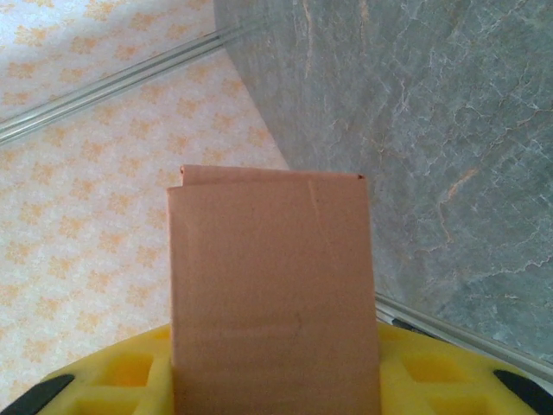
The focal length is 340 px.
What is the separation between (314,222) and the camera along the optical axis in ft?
0.22

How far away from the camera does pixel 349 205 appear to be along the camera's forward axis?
6.7 centimetres

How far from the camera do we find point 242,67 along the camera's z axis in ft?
2.54

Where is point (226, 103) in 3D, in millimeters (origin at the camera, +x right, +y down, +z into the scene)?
(-135, -258, 859)

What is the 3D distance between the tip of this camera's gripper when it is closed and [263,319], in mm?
33

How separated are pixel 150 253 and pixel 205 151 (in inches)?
10.99

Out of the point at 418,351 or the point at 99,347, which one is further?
the point at 99,347

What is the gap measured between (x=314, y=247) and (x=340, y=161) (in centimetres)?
46.3

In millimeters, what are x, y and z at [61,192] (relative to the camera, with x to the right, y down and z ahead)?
(-512, -29, 786)

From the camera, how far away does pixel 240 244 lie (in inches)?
2.54

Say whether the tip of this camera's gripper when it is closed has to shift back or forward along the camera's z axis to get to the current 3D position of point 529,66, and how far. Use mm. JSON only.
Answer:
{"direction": "forward", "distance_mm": 99}

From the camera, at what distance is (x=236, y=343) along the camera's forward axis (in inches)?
2.50

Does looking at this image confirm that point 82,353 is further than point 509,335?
Yes

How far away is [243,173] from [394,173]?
35.1 centimetres

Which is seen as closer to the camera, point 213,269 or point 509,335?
point 213,269

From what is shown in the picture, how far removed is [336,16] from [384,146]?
144 millimetres

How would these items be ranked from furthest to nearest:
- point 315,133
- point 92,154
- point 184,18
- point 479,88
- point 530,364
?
point 92,154
point 184,18
point 315,133
point 530,364
point 479,88

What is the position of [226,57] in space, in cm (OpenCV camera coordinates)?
(-13.7, -37.9, 86.8)

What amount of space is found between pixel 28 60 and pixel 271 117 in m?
0.48

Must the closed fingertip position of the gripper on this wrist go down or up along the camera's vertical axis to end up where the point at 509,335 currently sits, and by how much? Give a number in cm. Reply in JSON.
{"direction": "down", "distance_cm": 9.6}

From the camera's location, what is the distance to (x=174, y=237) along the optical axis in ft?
0.21

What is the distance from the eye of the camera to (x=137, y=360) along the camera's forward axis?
68 millimetres

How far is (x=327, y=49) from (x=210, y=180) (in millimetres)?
373

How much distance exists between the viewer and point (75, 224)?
2.574 feet

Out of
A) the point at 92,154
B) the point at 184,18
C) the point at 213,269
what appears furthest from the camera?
the point at 92,154

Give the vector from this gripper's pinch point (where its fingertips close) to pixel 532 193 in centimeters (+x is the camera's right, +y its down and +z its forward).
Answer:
(17.4, -4.3, 13.8)

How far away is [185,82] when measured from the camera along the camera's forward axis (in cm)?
84.8
